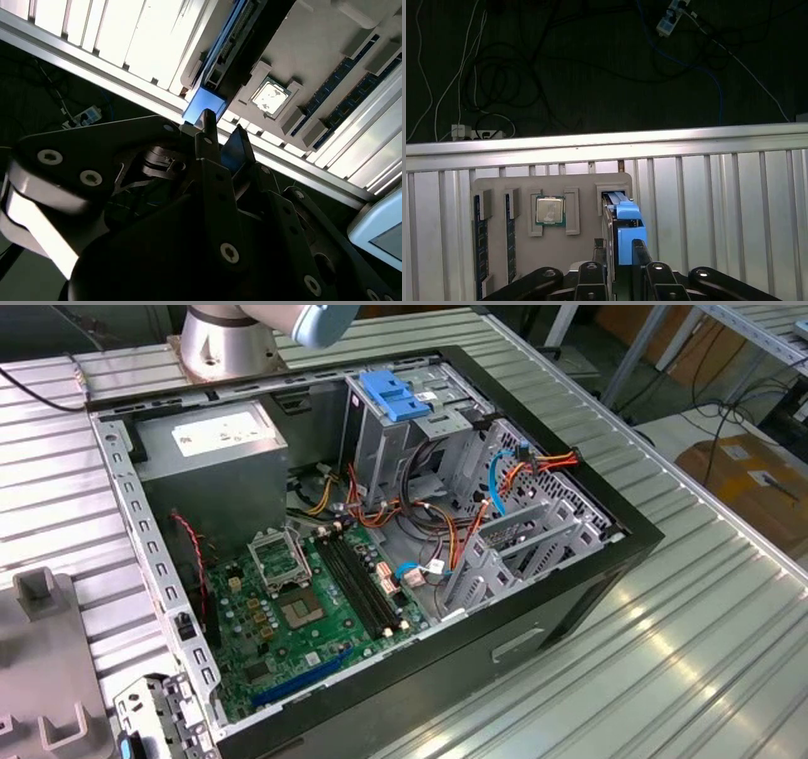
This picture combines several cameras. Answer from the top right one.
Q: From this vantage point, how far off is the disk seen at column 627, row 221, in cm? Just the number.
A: 18.5
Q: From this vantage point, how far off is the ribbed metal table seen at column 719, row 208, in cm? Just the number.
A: 34.2
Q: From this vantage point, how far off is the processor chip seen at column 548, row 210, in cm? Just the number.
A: 31.2
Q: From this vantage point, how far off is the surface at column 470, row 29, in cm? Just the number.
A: 117.3
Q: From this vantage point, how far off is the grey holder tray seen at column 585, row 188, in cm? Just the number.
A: 32.8
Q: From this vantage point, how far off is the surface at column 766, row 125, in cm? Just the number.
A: 34.7
